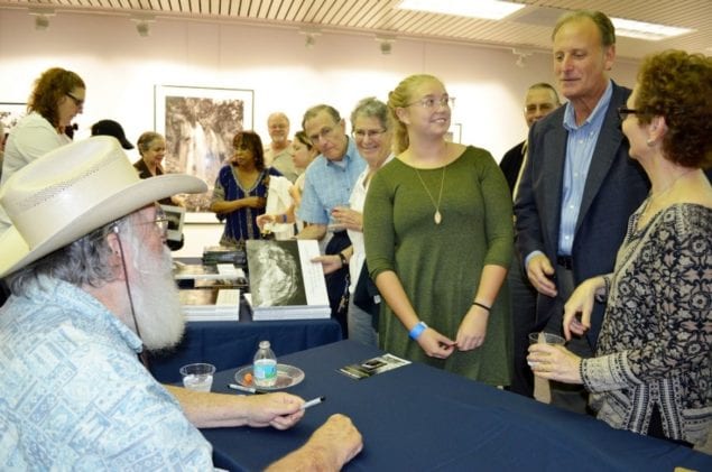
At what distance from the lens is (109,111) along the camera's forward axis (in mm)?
6629

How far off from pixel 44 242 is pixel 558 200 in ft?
5.99

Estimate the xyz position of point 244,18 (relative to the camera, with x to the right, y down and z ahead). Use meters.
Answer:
(-1.30, -2.55, 6.67)

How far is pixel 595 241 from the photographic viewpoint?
208cm

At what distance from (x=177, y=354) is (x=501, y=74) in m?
7.08

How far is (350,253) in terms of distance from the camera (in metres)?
2.88

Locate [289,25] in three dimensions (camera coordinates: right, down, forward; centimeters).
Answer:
(-81, -257, 693)

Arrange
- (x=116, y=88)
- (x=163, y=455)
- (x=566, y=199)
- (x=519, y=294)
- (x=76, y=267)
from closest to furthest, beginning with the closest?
(x=163, y=455)
(x=76, y=267)
(x=566, y=199)
(x=519, y=294)
(x=116, y=88)

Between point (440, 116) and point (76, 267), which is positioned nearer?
point (76, 267)

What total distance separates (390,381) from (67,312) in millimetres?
908

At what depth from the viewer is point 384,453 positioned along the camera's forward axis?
4.03 feet

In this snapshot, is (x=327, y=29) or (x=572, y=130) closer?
(x=572, y=130)

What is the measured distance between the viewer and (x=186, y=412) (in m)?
1.36

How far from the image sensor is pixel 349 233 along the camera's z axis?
2826mm

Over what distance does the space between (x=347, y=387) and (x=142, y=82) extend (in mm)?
6078

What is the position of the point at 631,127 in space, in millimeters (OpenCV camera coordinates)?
(776, -306, 1599)

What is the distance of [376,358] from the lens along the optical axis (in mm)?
1829

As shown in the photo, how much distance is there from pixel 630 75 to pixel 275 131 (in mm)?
6212

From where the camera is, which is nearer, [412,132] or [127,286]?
[127,286]

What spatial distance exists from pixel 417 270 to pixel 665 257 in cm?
98

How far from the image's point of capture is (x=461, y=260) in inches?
86.4

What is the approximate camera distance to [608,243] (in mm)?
2061

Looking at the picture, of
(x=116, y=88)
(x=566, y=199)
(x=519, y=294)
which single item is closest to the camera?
(x=566, y=199)
